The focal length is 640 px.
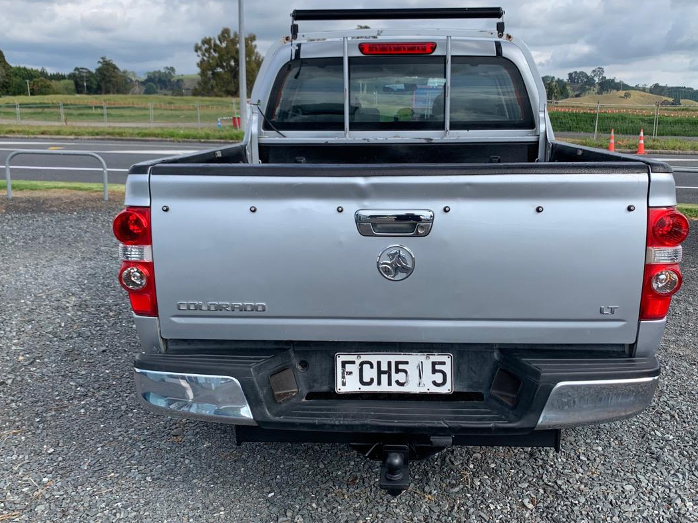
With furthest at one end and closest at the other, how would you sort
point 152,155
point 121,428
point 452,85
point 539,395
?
point 152,155 > point 452,85 > point 121,428 > point 539,395

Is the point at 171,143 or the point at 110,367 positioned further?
the point at 171,143

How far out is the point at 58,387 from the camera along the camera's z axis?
409 centimetres

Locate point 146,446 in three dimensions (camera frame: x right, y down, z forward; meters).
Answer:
(-1.06, 0.97, 3.41)

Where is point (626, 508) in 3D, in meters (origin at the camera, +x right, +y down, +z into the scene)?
(1.23, 1.09, 2.84)

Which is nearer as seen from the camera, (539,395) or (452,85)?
(539,395)

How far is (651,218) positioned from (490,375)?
0.85 metres

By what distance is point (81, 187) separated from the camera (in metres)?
11.5

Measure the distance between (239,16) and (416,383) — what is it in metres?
20.7

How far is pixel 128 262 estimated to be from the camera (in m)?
2.53

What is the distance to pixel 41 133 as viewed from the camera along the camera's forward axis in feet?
78.4

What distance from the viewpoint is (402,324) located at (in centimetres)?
250

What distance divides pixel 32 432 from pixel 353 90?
281 centimetres

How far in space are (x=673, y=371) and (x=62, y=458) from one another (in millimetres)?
3728

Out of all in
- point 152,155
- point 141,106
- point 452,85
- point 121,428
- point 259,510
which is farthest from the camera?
point 141,106

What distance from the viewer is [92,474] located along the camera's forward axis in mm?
3148

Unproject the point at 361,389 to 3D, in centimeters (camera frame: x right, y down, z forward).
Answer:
(5, 51, 259)

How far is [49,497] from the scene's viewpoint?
9.73ft

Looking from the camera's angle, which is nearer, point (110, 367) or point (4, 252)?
point (110, 367)

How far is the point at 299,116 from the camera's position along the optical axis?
4.33 metres

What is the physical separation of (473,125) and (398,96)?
543 millimetres

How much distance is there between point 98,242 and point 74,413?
4.51 m

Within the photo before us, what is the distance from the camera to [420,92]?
4.28 meters
